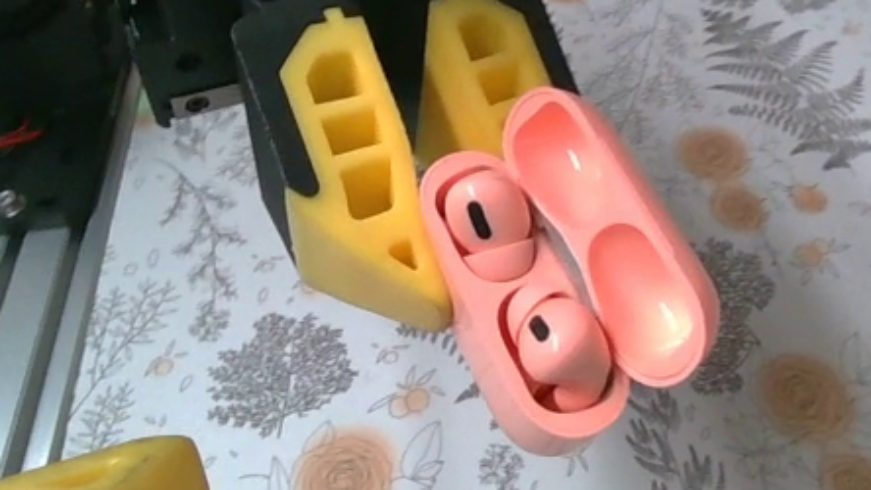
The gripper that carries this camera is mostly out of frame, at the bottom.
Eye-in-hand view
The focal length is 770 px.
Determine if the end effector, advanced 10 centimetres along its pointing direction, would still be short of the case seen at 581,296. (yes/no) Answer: no
